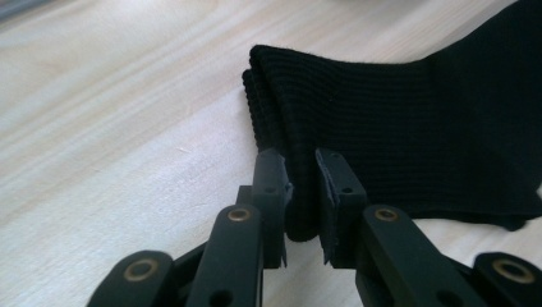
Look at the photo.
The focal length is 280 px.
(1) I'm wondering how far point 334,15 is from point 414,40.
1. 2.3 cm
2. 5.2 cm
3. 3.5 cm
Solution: 2
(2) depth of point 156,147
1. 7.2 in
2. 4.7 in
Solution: 2
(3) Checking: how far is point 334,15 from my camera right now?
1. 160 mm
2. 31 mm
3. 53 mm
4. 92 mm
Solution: 1
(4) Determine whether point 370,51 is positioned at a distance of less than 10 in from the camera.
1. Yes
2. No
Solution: 1
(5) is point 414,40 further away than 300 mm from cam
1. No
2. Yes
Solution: 1
